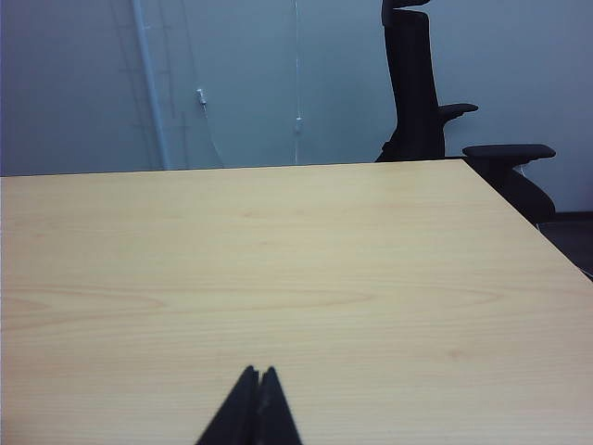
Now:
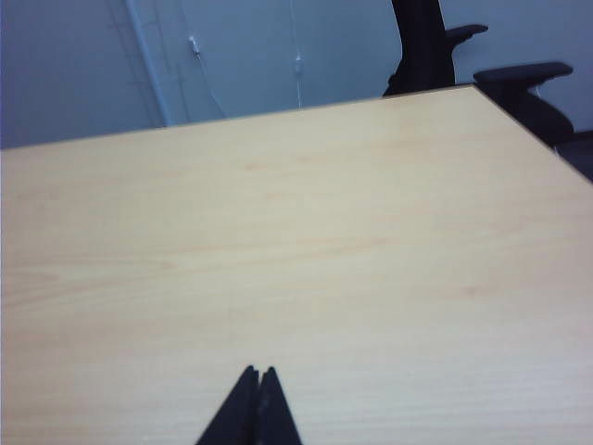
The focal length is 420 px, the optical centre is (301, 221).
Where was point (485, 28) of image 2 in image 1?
[476, 107]
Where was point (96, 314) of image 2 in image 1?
[87, 347]
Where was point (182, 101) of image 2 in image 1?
[183, 146]
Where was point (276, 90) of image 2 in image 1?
[275, 145]
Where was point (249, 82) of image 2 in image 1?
[250, 136]
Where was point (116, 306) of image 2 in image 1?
[107, 340]
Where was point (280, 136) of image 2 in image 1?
[279, 189]
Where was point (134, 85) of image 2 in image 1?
[139, 127]
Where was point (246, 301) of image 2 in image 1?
[237, 346]
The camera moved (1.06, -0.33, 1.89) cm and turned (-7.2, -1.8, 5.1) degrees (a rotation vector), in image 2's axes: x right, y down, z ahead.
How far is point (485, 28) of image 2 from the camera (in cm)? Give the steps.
Match in image 1: (476, 107)
Lens distortion: small
With the camera's turn undone = (476, 107) rotated by (7.2, 1.8, -5.1) degrees = (486, 29)
Parallax in x = 486 - 485 = 1 px, too small to triangulate
Depth ≈ 154.1 cm
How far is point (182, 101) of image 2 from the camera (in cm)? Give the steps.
Match in image 1: (183, 146)
Lens distortion: small
With the camera's turn undone = (183, 146) rotated by (7.2, 1.8, -5.1) degrees = (185, 102)
Parallax in x = 185 - 182 = 3 px, too small to triangulate
Depth ≈ 204.6 cm
